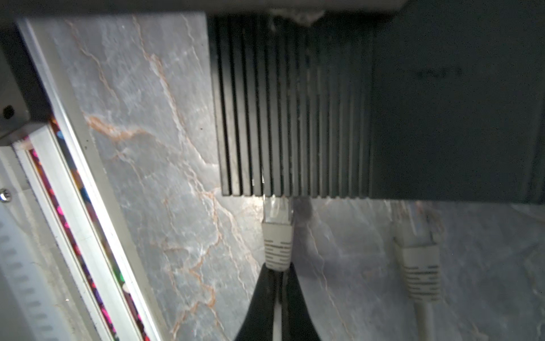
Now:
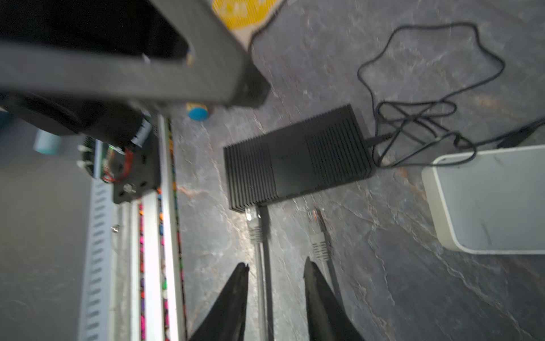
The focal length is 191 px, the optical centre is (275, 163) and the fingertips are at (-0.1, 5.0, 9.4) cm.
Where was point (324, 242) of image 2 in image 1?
[436, 267]
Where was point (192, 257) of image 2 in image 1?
[152, 249]
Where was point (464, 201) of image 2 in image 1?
out of view
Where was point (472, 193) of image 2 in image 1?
out of view
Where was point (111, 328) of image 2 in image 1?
[66, 324]
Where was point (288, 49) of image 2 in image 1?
out of view
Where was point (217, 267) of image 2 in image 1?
[198, 270]
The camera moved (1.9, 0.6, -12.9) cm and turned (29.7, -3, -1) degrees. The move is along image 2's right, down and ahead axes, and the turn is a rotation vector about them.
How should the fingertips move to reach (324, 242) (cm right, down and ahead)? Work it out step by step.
Match in image 1: (436, 267)
Lens distortion: small
With the camera's turn undone = (436, 267) rotated by (-29.7, 3, 1) degrees = (576, 499)
Disparity in y = 499 - 242 = 257 px
Pixels from centre = 499 - 163 = 336 px
Depth = (focal length * move down - pixels from centre * move ahead) / disparity = (191 * 0.6 - 336 * (-12.9)) / 257 = (114.6 - (-4334.4)) / 257 = 4449 / 257 = 17.3 cm
Right of the camera ≈ 4.4 cm
Down from the camera ≈ 6.7 cm
Offset = (right, down, depth) - fingertips = (4.4, 6.7, 17.3) - (-0.1, 5.0, 9.4) = (4.5, 1.7, 7.9) cm
Is that point where the fingertips would close? no
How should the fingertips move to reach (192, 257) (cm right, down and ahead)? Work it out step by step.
Match in image 1: (152, 249)
Lens distortion: small
With the camera's turn undone = (152, 249) rotated by (-29.7, 3, 1) degrees = (103, 412)
Disparity in y = 412 - 257 = 155 px
Pixels from centre = 412 - 163 = 249 px
Depth = (focal length * move down - pixels from centre * move ahead) / disparity = (191 * 0.6 - 249 * (-12.9)) / 155 = (114.6 - (-3212.1)) / 155 = 3326.7 / 155 = 21.5 cm
Right of the camera ≈ -9.3 cm
Down from the camera ≈ 9.8 cm
Offset = (right, down, depth) - fingertips = (-9.3, 9.8, 21.5) - (-0.1, 5.0, 9.4) = (-9.2, 4.8, 12.1) cm
Is that point where the fingertips would close? no
